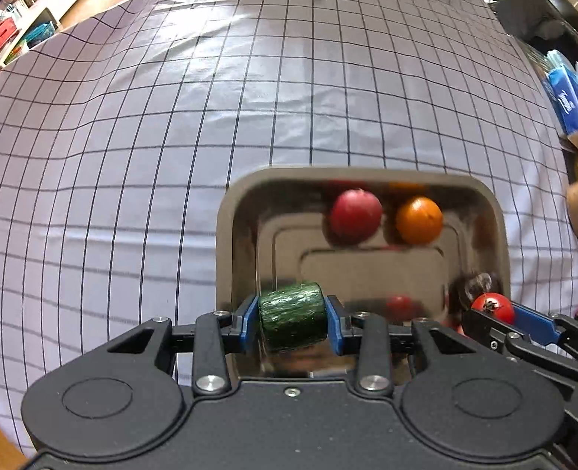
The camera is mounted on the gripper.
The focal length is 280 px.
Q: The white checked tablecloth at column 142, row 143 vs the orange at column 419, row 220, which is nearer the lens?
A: orange
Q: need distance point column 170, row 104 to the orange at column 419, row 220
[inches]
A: 10.6
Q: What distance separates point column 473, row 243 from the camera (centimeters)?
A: 23.1
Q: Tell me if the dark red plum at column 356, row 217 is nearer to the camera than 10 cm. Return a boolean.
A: false
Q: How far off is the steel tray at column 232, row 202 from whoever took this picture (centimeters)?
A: 19.8
